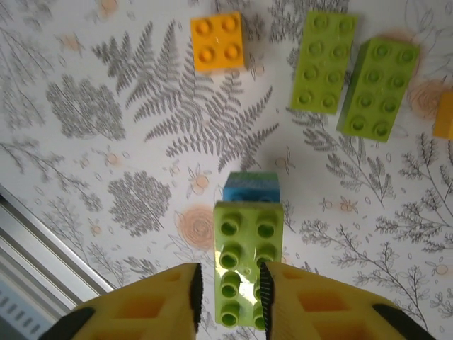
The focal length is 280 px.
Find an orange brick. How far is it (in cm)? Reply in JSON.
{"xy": [216, 41], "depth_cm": 17.0}
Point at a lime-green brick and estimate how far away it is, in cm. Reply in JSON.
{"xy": [248, 265], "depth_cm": 12.8}
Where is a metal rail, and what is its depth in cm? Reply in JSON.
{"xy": [42, 227], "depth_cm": 26.7}
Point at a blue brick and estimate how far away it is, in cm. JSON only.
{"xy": [251, 190], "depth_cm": 14.4}
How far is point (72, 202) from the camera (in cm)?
25.5
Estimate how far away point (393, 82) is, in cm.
17.7
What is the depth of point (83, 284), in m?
0.28
